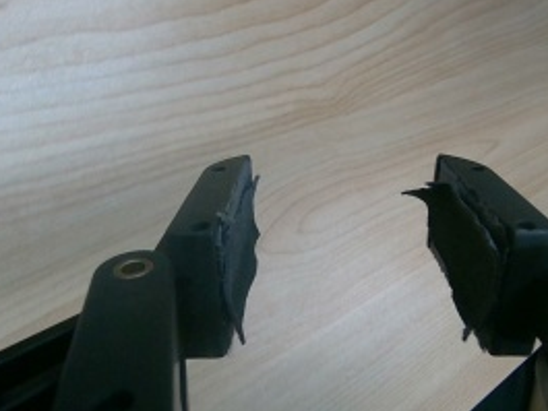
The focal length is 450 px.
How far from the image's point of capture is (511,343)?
0.266ft

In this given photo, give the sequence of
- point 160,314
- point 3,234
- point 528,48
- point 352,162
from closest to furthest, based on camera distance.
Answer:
point 160,314 → point 3,234 → point 352,162 → point 528,48

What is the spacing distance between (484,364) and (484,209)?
201 mm

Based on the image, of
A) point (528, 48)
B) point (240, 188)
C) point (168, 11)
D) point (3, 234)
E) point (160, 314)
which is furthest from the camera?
point (528, 48)

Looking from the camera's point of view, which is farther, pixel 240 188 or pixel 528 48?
pixel 528 48

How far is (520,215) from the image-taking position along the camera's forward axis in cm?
7.7

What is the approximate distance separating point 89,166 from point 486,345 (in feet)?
0.519

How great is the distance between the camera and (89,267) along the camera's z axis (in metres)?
0.179

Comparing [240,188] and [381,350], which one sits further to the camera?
[381,350]

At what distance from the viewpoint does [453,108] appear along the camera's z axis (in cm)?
26.5

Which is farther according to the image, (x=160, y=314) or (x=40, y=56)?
(x=40, y=56)

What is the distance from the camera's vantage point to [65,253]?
0.580ft

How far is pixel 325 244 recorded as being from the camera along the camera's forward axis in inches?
8.62

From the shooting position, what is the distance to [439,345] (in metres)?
0.235

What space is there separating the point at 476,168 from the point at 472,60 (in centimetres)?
21.5

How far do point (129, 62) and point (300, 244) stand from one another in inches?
4.35

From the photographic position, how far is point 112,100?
0.192m

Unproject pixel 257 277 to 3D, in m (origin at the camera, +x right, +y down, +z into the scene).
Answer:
(-0.007, 0.032, 0.204)

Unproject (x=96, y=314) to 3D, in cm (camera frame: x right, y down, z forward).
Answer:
(-2.5, 1.6, 6.7)

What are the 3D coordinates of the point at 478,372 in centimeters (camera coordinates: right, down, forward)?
(11.5, 9.4, 24.2)

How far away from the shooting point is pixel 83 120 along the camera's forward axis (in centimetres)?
18.6

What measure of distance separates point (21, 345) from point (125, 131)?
131 millimetres

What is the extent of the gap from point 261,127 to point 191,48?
4.7cm
